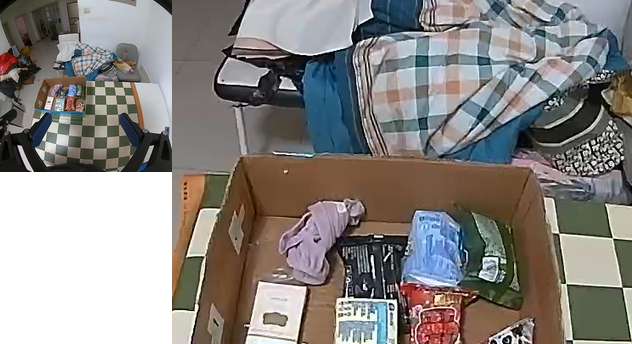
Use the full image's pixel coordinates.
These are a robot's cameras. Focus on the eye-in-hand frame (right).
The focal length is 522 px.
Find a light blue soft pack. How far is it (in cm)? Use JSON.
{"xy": [435, 246], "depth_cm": 58.6}
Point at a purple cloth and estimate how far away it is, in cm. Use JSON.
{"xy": [319, 234], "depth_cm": 59.5}
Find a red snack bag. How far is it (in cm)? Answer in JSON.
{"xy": [435, 331], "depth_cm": 54.5}
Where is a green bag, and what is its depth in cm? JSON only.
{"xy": [493, 255], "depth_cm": 56.3}
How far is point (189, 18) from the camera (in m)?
2.266
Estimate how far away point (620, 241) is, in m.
0.658
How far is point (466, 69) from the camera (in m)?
1.115
